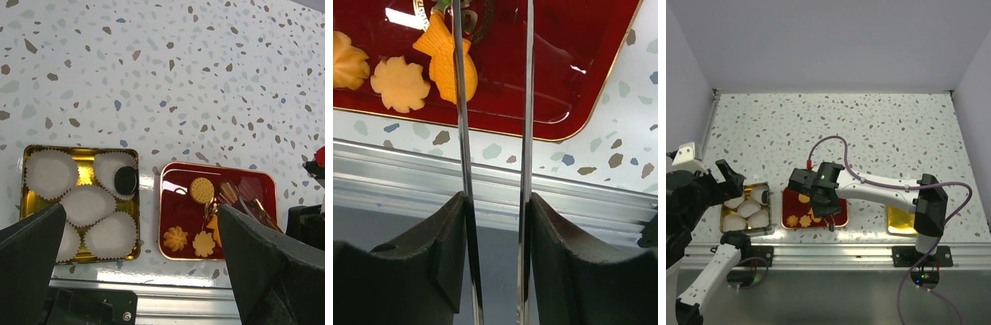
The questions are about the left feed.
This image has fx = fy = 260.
<question>Quick check: width of the cookies near (x=202, y=190)? No need to be exact. Reply in plain English.</question>
<answer>The real-world width of the cookies near (x=202, y=190) is close to 2 in.</answer>
<question>If you stretched a string from the cookies near (x=202, y=190) straight to the gold tray near (x=88, y=174), how long would it be? No need to be exact. Reply in plain English.</question>
<answer>A straight line from the cookies near (x=202, y=190) to the gold tray near (x=88, y=174) would be 8 in long.</answer>
<question>Find the depth of the cookies near (x=202, y=190). No need to be exact. Reply in plain English.</question>
<answer>From the viewpoint of this photo, the cookies near (x=202, y=190) is 19 in away.</answer>
